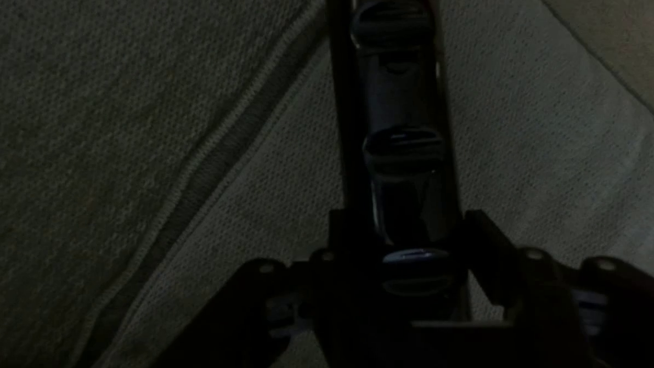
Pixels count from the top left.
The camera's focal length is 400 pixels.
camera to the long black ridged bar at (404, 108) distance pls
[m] Roughly 0.145 m.
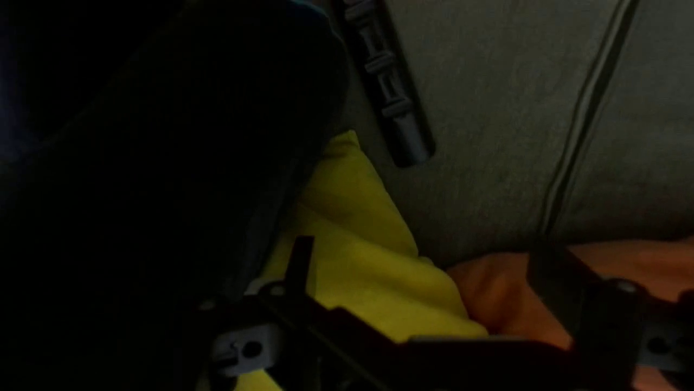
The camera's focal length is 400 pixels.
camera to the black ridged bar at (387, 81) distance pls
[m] Roughly 0.380 m.
